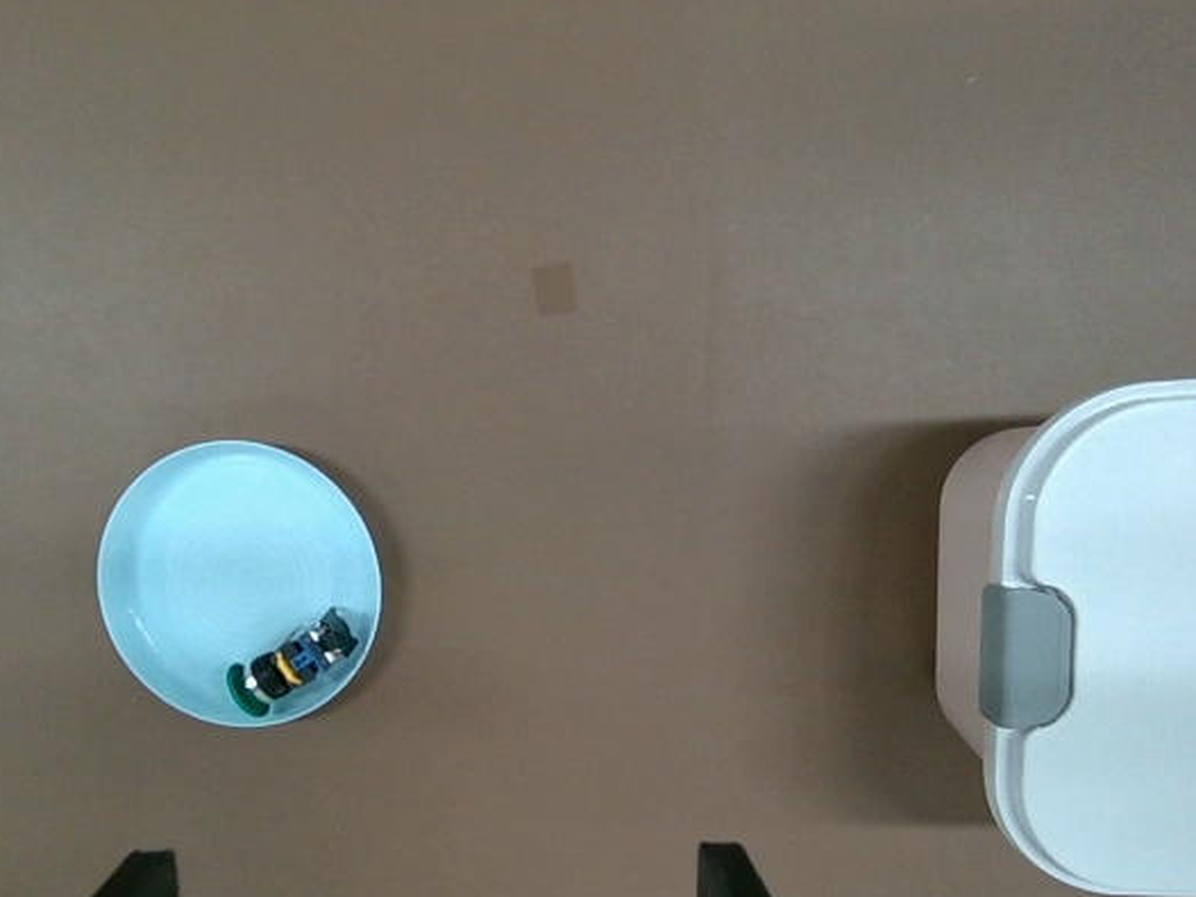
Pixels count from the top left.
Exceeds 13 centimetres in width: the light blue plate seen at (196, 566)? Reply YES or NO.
YES
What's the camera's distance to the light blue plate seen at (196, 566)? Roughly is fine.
Approximately 57 centimetres.
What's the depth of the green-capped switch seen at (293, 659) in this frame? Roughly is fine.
It's about 54 centimetres away.
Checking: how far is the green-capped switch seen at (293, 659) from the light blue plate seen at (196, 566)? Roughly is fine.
roughly 10 centimetres
